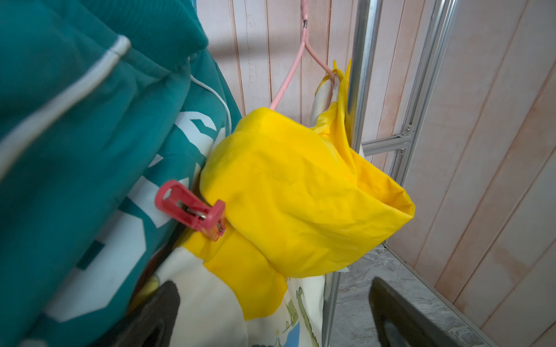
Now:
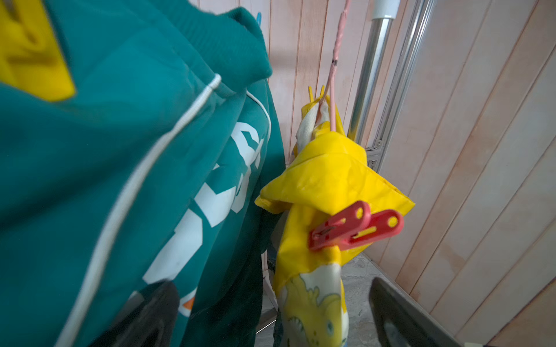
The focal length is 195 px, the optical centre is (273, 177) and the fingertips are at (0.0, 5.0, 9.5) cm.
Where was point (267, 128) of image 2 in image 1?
[225, 115]
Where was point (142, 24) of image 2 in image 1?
out of view
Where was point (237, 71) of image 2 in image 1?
[152, 32]
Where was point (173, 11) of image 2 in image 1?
out of view
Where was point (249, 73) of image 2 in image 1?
[172, 38]
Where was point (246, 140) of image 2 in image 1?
[198, 128]
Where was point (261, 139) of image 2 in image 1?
[222, 128]
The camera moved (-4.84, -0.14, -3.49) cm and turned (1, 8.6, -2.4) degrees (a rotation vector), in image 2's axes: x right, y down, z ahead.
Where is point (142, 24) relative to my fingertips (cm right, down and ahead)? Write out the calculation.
Same point in image 1: out of view, so can't triangulate
Estimated depth ≈ 7.6 cm
Right of the camera ≈ -5.1 cm
Down from the camera ≈ -5.6 cm
From the fingertips = (right, down, depth) - fingertips = (-5.1, -5.6, 7.6) - (0.0, 5.0, 9.5) = (-5.1, -10.6, -1.9) cm
Between the fingers? no
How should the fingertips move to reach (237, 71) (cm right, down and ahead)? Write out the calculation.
Same point in image 1: (152, 32)
Lens distortion: small
With the camera's turn undone = (152, 32) rotated by (-1, -8.6, 2.4) degrees = (116, 15)
Disparity in x = 116 - 237 = -121 px
Pixels from centre = 116 - 273 = -157 px
Depth = (focal length * move right - pixels from centre * move ahead) / disparity = (195 * (-4.84) - (-157) * (-3.49)) / (-121) = (-943.8 - 547.93) / (-121) = -1491.73 / (-121) = 12.3 cm
Right of the camera ≈ -2.3 cm
Down from the camera ≈ -6.3 cm
From the fingertips = (right, down, depth) - fingertips = (-2.3, -6.3, 12.3) - (0.0, 5.0, 9.5) = (-2.3, -11.3, 2.8) cm
Between the fingers? no
